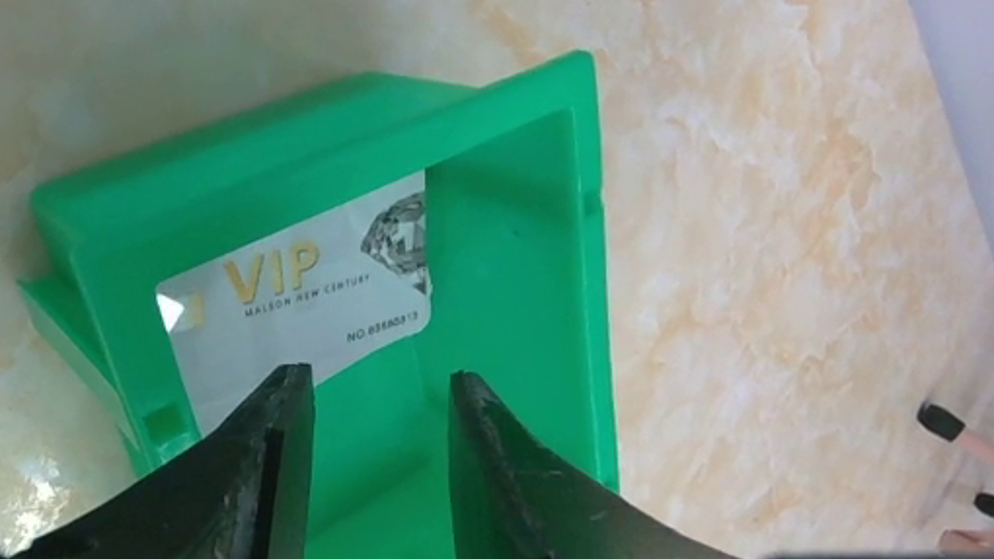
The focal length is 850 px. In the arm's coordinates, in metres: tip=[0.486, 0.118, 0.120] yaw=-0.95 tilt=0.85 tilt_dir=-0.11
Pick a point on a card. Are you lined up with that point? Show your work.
Card: at (305, 302)
Going straight down, the gripper lands at: (198, 300)
Error right in the image ≈ 0.031 m
Error up in the image ≈ -0.006 m
Image right, in the arm's axes = (cos(yaw), sin(yaw)) = (cos(-0.95), sin(-0.95)) = (0.582, -0.813)
Image up, in the arm's axes = (-sin(yaw), cos(yaw)) = (0.813, 0.582)
Move = error right × image right + error up × image up = 0.031 × (0.582, -0.813) + (-0.006) × (0.813, 0.582) = (0.013, -0.029) m
Goal = tip + move = (0.486, 0.118) + (0.013, -0.029) = (0.499, 0.089) m
Distance to move = √(0.013² + (-0.029)²) = 0.032 m
Lined up (within 0.02 m)? 0.032 ≥ 0.02, so no
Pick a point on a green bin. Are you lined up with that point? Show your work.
Green bin: at (519, 207)
Going straight down, the gripper lands at: (198, 300)
Error right in the image ≈ 0.072 m
Error up in the image ≈ 0.020 m
Image right, in the arm's axes = (cos(yaw), sin(yaw)) = (cos(-0.95), sin(-0.95)) = (0.582, -0.813)
Image up, in the arm's axes = (-sin(yaw), cos(yaw)) = (0.813, 0.582)
Move = error right × image right + error up × image up = 0.072 × (0.582, -0.813) + 0.020 × (0.813, 0.582) = (0.058, -0.047) m
Goal = tip + move = (0.486, 0.118) + (0.058, -0.047) = (0.544, 0.071) m
Distance to move = √(0.058² + (-0.047)²) = 0.075 m
Lined up (within 0.02 m)? 0.075 ≥ 0.02, so no
